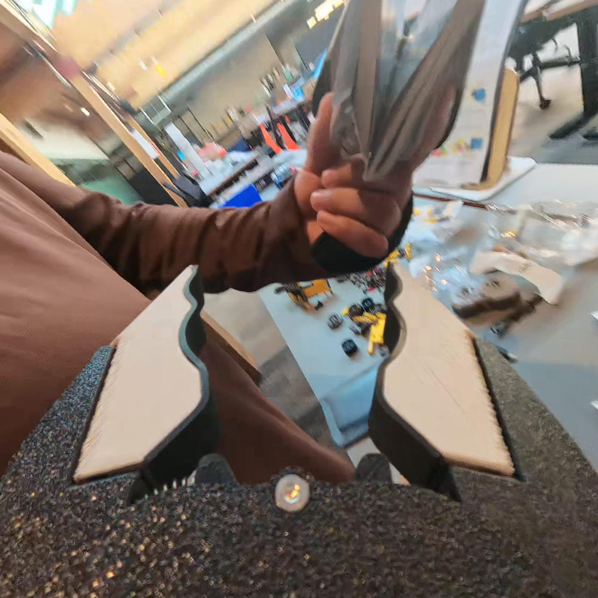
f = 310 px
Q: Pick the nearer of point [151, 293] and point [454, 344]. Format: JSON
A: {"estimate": "point [454, 344]"}
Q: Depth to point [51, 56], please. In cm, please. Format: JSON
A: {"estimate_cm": 422}
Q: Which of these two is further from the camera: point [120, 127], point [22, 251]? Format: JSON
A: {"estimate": "point [120, 127]"}
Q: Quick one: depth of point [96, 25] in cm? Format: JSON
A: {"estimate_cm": 424}
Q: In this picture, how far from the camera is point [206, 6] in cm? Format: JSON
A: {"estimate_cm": 469}
